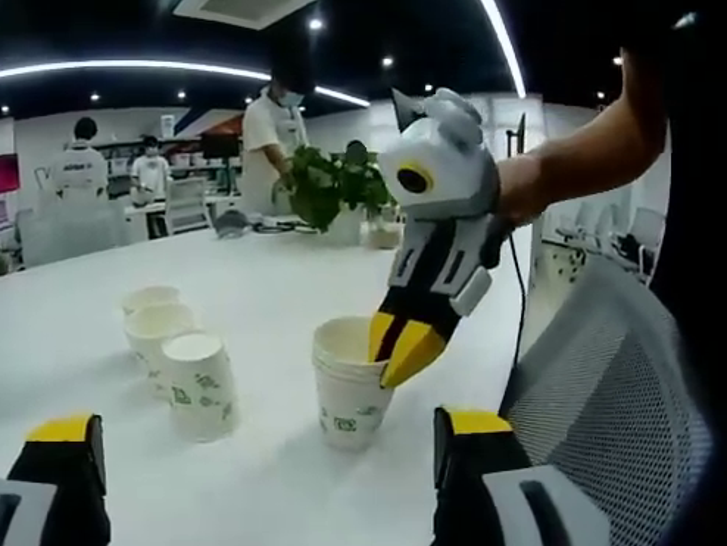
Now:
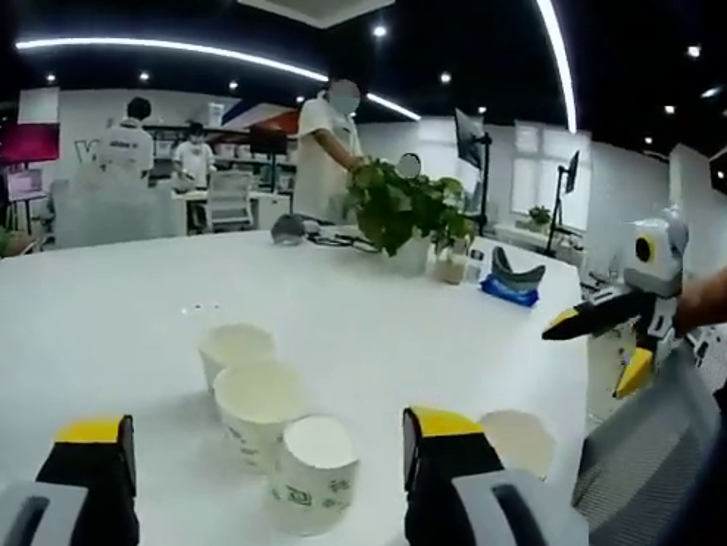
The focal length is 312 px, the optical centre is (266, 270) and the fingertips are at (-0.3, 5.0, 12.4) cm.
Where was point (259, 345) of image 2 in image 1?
[181, 312]
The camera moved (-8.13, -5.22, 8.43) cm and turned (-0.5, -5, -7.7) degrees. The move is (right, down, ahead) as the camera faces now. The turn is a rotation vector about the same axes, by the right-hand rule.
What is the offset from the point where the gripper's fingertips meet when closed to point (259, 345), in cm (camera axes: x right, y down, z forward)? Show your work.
Match in image 1: (181, 312)
Lens distortion: too large to triangulate
Depth ≈ 29.2 cm
Right of the camera ≈ -0.6 cm
Down from the camera ≈ 7.2 cm
From the fingertips = (right, down, depth) - fingertips = (-0.6, 7.2, 29.2) - (-0.3, 5.0, 12.4) = (-0.3, 2.2, 16.8) cm
Between the fingers? no
